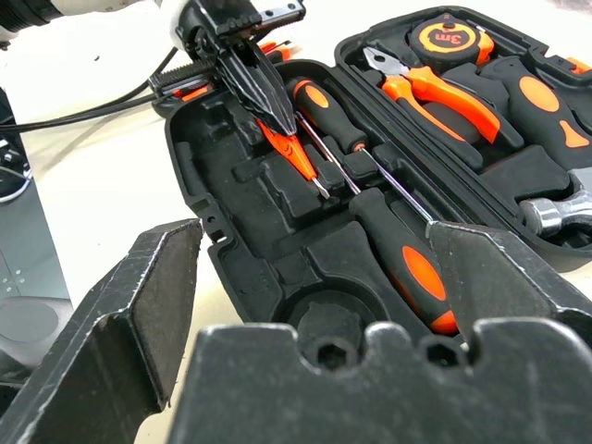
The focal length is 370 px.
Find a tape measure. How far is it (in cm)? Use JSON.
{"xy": [445, 42], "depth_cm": 28.6}
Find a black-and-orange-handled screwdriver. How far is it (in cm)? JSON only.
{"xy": [541, 115], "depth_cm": 22.5}
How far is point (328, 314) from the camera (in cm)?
17.9
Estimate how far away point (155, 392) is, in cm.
6.7
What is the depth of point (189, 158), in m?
0.245
